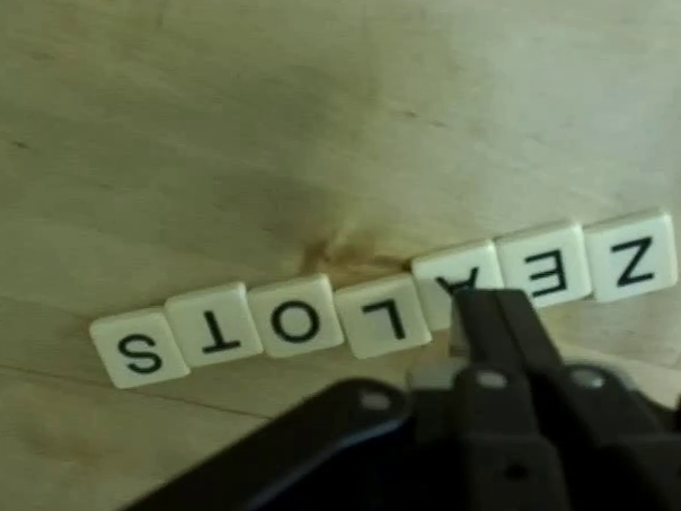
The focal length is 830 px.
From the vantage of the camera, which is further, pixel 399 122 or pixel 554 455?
pixel 399 122

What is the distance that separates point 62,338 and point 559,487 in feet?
0.443

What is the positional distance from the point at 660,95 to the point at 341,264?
0.247 feet

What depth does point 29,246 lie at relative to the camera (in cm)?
18.2

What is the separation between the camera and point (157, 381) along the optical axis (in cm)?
20.1

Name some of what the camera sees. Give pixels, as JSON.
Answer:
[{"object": "tile", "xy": [450, 276]}]

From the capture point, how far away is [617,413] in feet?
0.385

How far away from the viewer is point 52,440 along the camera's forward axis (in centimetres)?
21.1

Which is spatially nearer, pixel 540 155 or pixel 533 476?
pixel 533 476

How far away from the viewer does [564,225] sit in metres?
0.181

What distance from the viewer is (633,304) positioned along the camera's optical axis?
0.632 feet

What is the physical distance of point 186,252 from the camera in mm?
183

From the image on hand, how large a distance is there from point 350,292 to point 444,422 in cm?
6.8

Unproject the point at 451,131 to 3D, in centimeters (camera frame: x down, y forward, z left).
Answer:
(-2.5, 17.0, -2.3)

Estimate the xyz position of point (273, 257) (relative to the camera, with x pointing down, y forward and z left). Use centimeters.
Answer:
(0.1, 18.5, 1.5)

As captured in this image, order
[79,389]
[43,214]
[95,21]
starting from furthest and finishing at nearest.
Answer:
[79,389], [43,214], [95,21]

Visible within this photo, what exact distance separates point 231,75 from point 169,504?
0.304 feet

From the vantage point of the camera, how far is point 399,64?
6.41 inches
